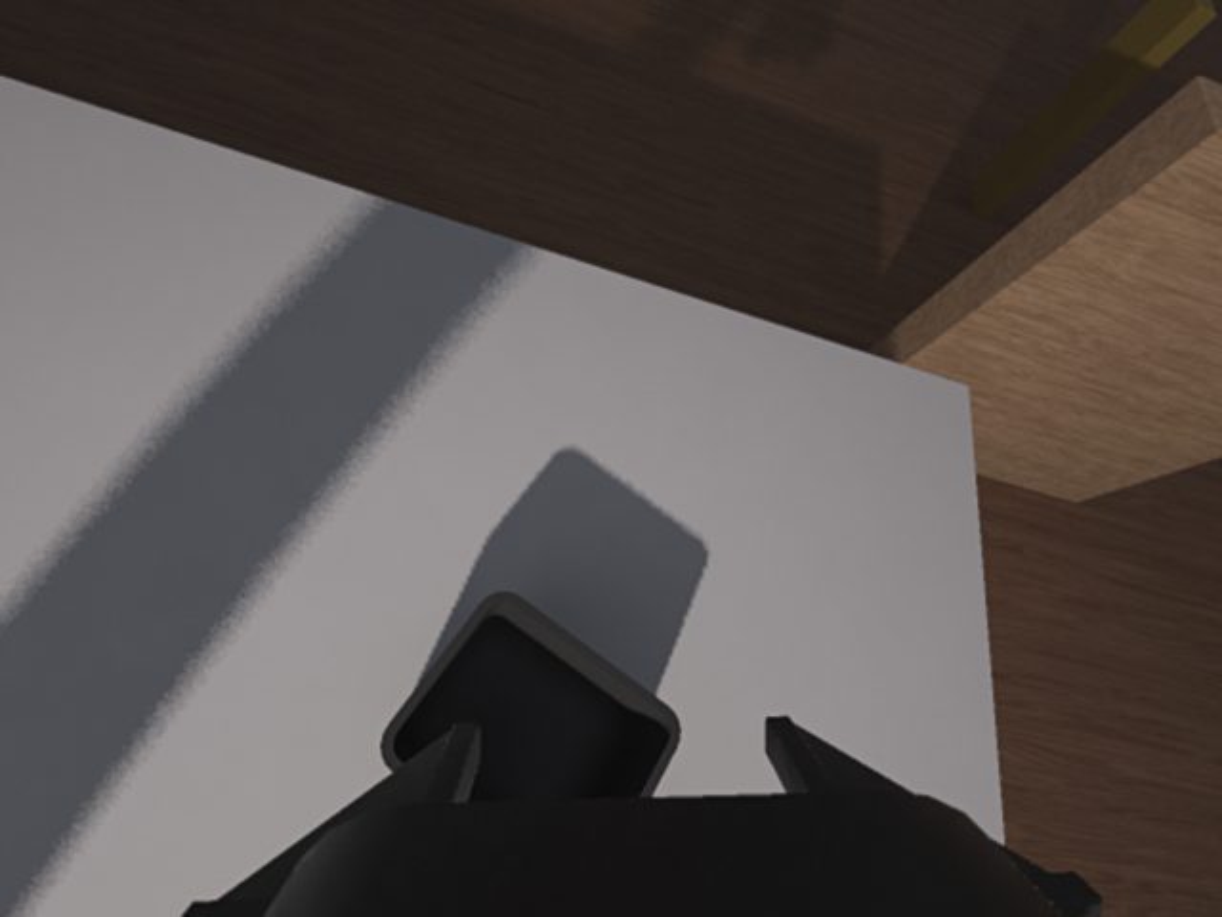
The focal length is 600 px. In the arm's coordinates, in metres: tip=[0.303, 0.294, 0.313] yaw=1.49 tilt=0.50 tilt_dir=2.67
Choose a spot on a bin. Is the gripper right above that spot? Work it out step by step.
Bin: pixel (537, 711)
Where the gripper would land: (523, 714)
Offset right in the picture ≈ 0.008 m
Offset up in the picture ≈ 0.002 m
Picture right, in the arm's axes = (cos(yaw), sin(yaw)) = (cos(1.49), sin(1.49)) = (0.081, 0.997)
Picture up, in the arm's axes = (-sin(yaw), cos(yaw)) = (-0.997, 0.081)
Move = offset right × picture right + offset up × picture up = 0.008 × (0.081, 0.997) + 0.002 × (-0.997, 0.081) = (-0.001, 0.008) m
New position = tip + move = (0.303, 0.294) + (-0.001, 0.008) = (0.302, 0.302) m
Length of the move = √((-0.001)² + 0.008²) = 0.008 m
Lined up (within 0.02 m)? 0.008 < 0.02, so yes
